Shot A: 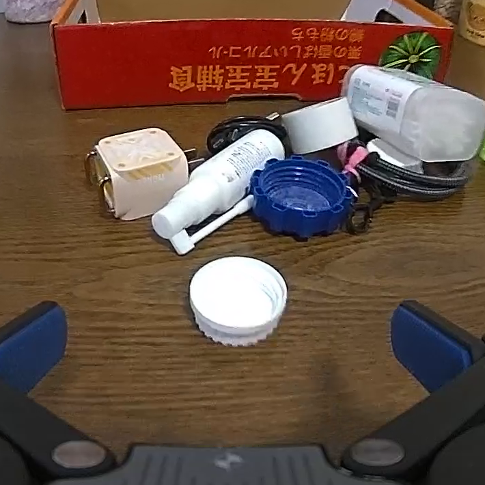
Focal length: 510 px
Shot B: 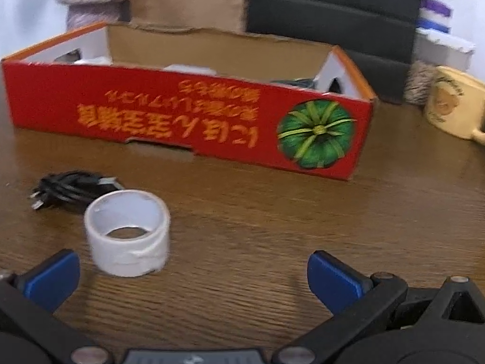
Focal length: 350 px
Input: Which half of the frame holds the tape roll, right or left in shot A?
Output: right
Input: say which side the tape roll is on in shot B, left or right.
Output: left
